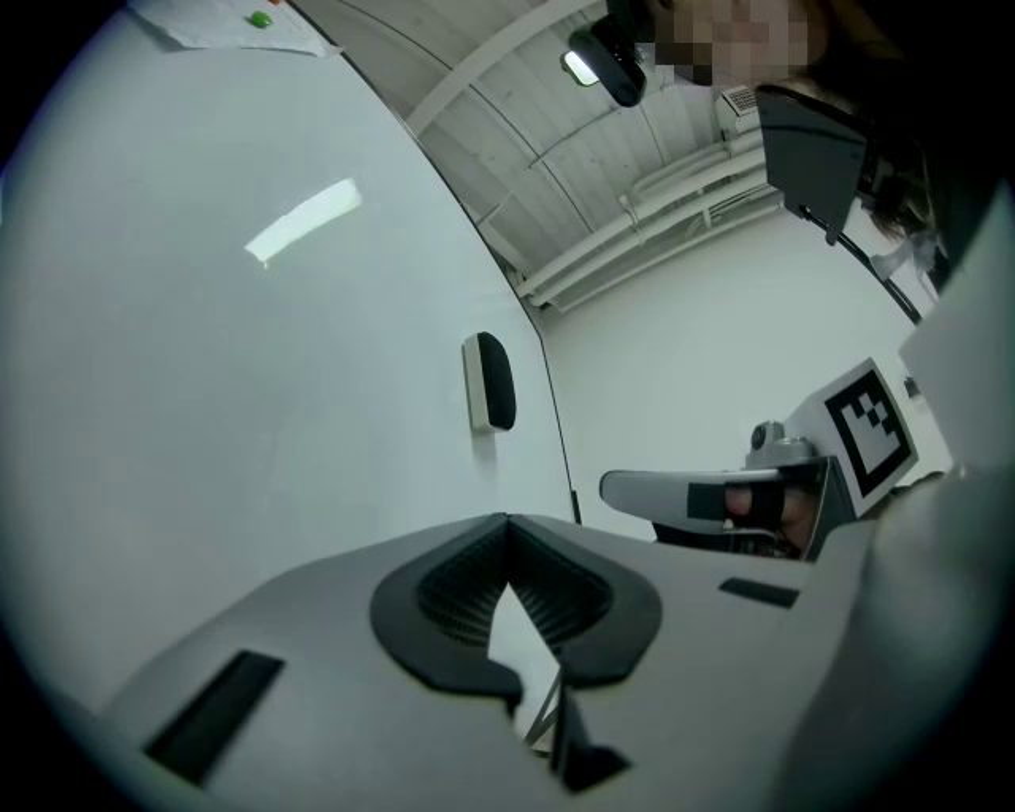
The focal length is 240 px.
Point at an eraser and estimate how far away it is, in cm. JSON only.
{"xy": [489, 383], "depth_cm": 25.1}
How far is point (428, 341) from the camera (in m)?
0.22
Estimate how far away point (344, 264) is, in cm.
14.2
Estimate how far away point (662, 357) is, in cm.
138.7
